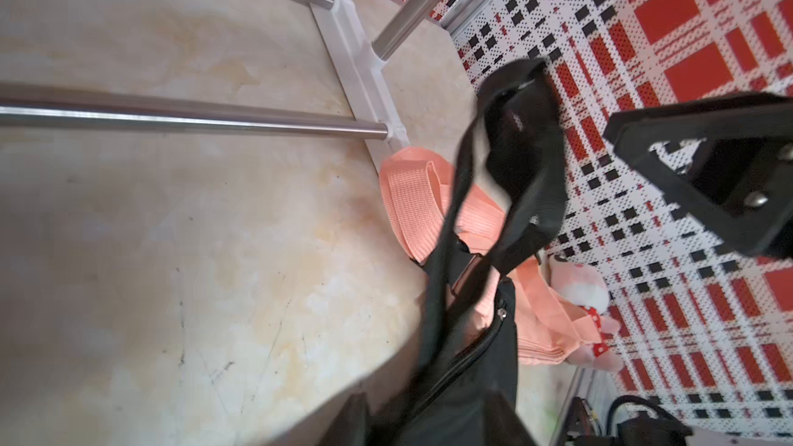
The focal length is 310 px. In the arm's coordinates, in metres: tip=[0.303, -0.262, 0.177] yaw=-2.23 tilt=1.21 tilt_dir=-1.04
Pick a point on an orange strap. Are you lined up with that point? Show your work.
Orange strap: at (556, 325)
Spot straight below the gripper: (243, 431)
Error right in the picture ≈ 0.330 m
Error up in the picture ≈ 0.118 m
Picture right, in the arm's axes = (cos(yaw), sin(yaw)) = (cos(-2.23), sin(-2.23)) = (-0.612, -0.790)
Picture up, in the arm's axes = (-sin(yaw), cos(yaw)) = (0.790, -0.612)
Move = error right × picture right + error up × picture up = 0.330 × (-0.612, -0.790) + 0.118 × (0.790, -0.612) = (-0.109, -0.333) m
Goal = tip + move = (0.303, -0.262) + (-0.109, -0.333) = (0.194, -0.595) m
Length of the move = √((-0.109)² + (-0.333)²) = 0.350 m
Lined up (within 0.02 m)? 0.350 ≥ 0.02, so no
